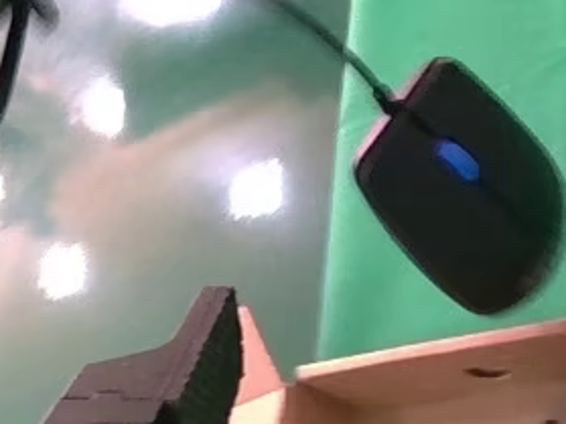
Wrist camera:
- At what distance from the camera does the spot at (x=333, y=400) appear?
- 16.3 inches
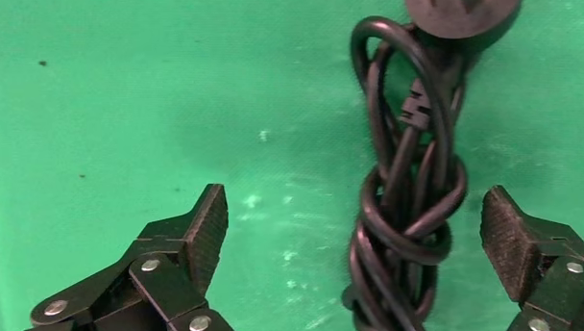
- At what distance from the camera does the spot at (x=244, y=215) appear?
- 7.7 inches
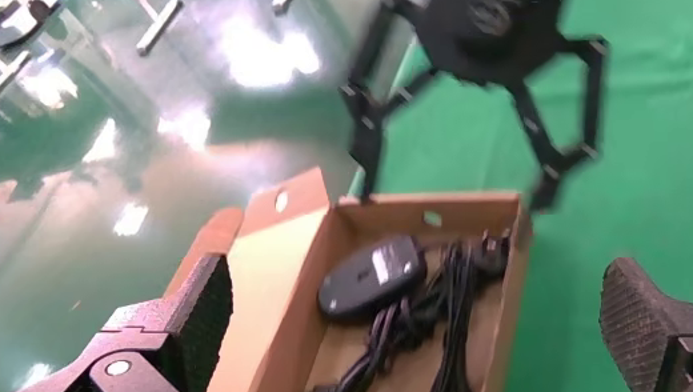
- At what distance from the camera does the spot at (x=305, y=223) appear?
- 23.2 inches
